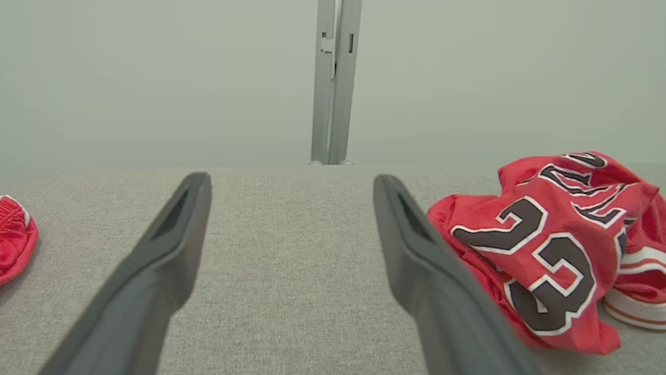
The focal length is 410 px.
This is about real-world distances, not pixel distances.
Pixel (646,332) and pixel (437,174) are 10.5 inches apart.
Seen from the camera, pixel (212,117) lies further off than pixel (646,332) by about 18.7 inches.
Measured from the camera, pixel (437,174) is 21.3 inches away.
Checking pixel (132,51) against pixel (474,82), the one with less depth is pixel (132,51).
From the viewpoint of this photo, pixel (415,141) is 35.7 inches away.
The distance between the lens and pixel (166,62) is 28.7 inches.
